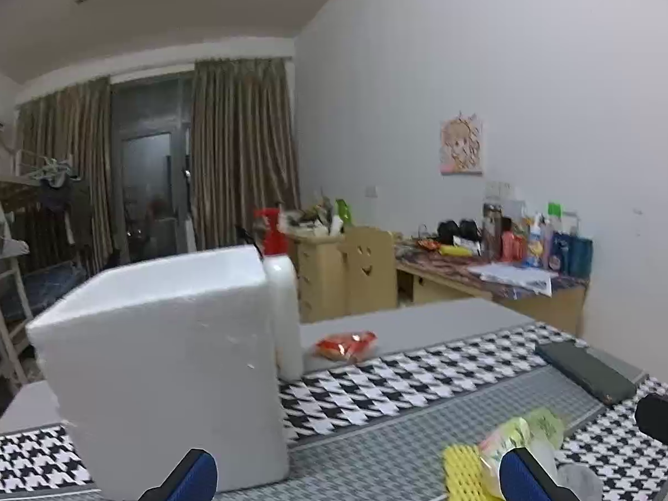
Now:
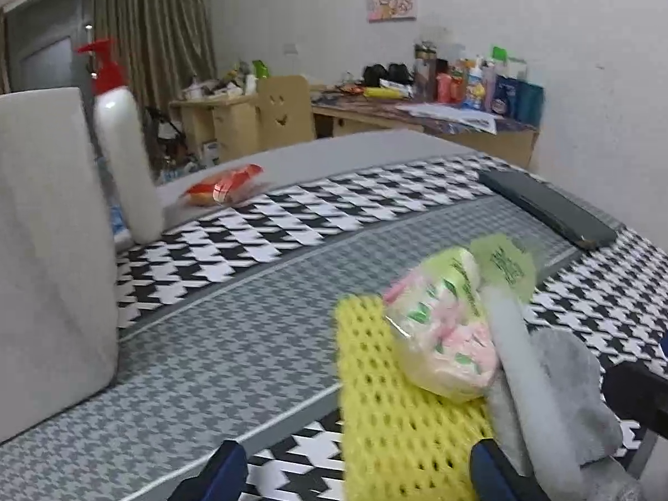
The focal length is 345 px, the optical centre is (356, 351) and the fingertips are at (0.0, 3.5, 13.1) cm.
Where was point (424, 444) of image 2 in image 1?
out of view
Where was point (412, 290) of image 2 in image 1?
[493, 443]
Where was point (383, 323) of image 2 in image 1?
[473, 461]
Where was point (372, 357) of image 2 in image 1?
[467, 479]
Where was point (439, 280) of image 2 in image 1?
[507, 437]
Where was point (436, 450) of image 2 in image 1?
out of view
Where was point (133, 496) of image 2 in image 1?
out of view
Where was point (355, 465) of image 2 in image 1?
out of view
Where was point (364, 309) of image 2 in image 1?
[461, 452]
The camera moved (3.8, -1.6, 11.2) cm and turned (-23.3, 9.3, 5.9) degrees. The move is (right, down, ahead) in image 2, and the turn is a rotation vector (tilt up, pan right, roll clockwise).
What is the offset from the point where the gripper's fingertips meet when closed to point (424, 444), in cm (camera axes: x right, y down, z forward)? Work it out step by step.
In image 1: out of view, so can't triangulate
Depth by eye ≈ 12.3 cm
Right of the camera = (x - centre x) · depth / focal length = (424 - 356) · 12.3 / 345 = 2.4 cm
Down from the camera = (y - centre y) · depth / focal length = (444 - 351) · 12.3 / 345 = 3.3 cm
Offset = (right, down, depth) - fingertips = (2.4, 3.3, 12.3) - (0.0, 3.5, 13.1) = (2.4, -0.2, -0.8) cm
Between the fingers? maybe
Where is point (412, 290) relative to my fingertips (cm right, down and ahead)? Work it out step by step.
In image 1: (493, 443)
Lens distortion: too large to triangulate
Depth by eye ≈ 12.8 cm
Right of the camera = (x - centre x) · depth / focal length = (412 - 356) · 12.8 / 345 = 2.1 cm
Down from the camera = (y - centre y) · depth / focal length = (290 - 351) · 12.8 / 345 = -2.3 cm
Offset = (right, down, depth) - fingertips = (2.1, -2.3, 12.8) - (0.0, 3.5, 13.1) = (2.1, -5.8, -0.3) cm
Between the fingers? no
